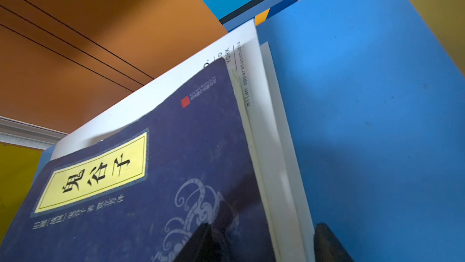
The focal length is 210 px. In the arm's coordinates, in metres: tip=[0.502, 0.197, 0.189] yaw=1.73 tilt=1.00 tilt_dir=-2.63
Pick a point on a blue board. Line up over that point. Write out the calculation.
Blue board: at (429, 197)
Going straight down, the gripper lands at: (260, 234)
Error right in the picture ~ 0.071 m
Error up in the picture ~ 0.014 m
Picture right, in the arm's axes = (cos(yaw), sin(yaw)) = (cos(1.73), sin(1.73)) = (-0.159, 0.987)
Picture up, in the arm's axes = (-sin(yaw), cos(yaw)) = (-0.987, -0.159)
Move = error right * picture right + error up * picture up = 0.071 * (-0.159, 0.987) + 0.014 * (-0.987, -0.159) = (-0.025, 0.068) m
Target = tip + move = (0.502, 0.197) + (-0.025, 0.068) = (0.477, 0.265) m
Distance to move = sqrt((-0.025)**2 + 0.068**2) = 0.072 m
Lined up before the move (within 0.02 m)? 0.072 >= 0.02, so no
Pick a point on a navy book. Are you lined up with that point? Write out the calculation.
Navy book: at (117, 203)
Going straight down, the gripper lands at: (260, 234)
Error right in the picture ~ -0.106 m
Error up in the picture ~ 0.015 m
Picture right, in the arm's axes = (cos(yaw), sin(yaw)) = (cos(1.73), sin(1.73)) = (-0.159, 0.987)
Picture up, in the arm's axes = (-sin(yaw), cos(yaw)) = (-0.987, -0.159)
Move = error right * picture right + error up * picture up = -0.106 * (-0.159, 0.987) + 0.015 * (-0.987, -0.159) = (0.002, -0.107) m
Target = tip + move = (0.502, 0.197) + (0.002, -0.107) = (0.504, 0.090) m
Distance to move = sqrt(0.002**2 + (-0.107)**2) = 0.107 m
Lined up (within 0.02 m)? 0.107 >= 0.02, so no
